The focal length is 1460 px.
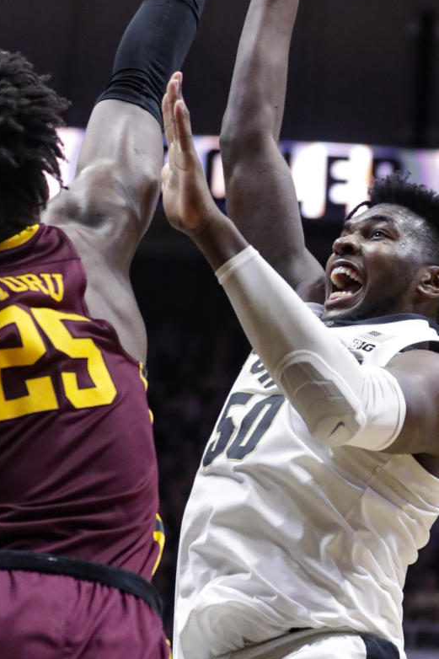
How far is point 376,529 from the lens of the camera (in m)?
3.26

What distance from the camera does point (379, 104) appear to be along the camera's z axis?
55.1 ft

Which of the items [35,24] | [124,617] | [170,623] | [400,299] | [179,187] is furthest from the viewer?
[35,24]

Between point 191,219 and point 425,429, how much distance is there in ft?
2.19

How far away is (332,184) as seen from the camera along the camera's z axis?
14.0 meters

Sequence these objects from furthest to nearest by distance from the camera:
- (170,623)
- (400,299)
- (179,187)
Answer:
(170,623), (400,299), (179,187)

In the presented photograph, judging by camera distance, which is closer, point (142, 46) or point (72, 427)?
point (72, 427)

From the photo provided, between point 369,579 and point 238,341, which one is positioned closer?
point 369,579

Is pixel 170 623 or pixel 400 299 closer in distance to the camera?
pixel 400 299

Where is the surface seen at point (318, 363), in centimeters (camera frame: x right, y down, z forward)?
(20, 7, 288)

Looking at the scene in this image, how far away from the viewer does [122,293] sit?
109 inches

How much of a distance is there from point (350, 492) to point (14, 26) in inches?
545

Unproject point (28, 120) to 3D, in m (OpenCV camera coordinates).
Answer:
(-0.34, -0.37, 2.60)

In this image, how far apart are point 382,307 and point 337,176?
416 inches

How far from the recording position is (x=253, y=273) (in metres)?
2.94

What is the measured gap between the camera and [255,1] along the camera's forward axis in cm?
422

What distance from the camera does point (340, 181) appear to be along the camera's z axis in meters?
14.0

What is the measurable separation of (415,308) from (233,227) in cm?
81

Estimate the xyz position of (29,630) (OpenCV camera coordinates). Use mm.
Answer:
(-295, 467, 2271)

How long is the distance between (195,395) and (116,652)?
15427 mm

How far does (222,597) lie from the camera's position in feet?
10.4

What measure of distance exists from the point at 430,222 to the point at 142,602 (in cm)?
161

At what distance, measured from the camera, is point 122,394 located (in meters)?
2.54
